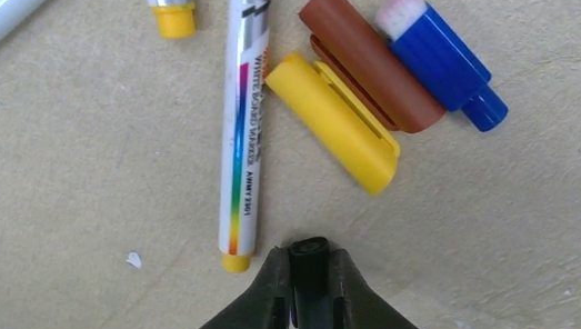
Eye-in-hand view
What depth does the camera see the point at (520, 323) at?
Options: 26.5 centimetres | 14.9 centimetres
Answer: 14.9 centimetres
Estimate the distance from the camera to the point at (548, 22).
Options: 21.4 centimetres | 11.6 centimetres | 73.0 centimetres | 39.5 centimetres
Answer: 11.6 centimetres
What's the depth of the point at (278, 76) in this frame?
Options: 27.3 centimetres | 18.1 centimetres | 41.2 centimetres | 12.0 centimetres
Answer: 12.0 centimetres
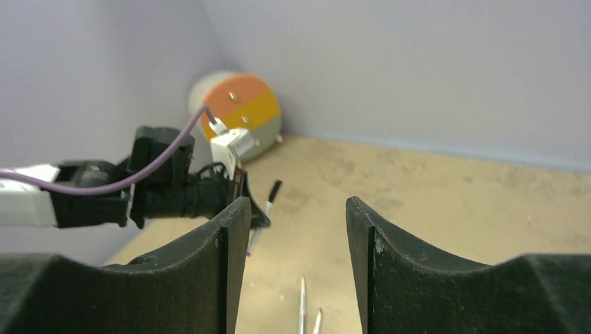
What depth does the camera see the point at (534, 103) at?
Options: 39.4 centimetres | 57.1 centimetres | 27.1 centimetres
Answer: 57.1 centimetres
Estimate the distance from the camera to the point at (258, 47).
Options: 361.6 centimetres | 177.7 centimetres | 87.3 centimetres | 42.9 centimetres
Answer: 87.3 centimetres
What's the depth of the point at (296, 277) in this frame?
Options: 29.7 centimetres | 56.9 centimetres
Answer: 56.9 centimetres
